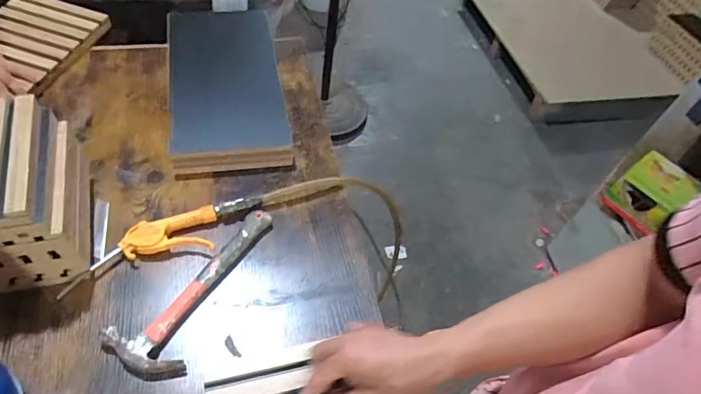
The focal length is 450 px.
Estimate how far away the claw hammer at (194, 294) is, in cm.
58.1
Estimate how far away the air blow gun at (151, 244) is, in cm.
61.7
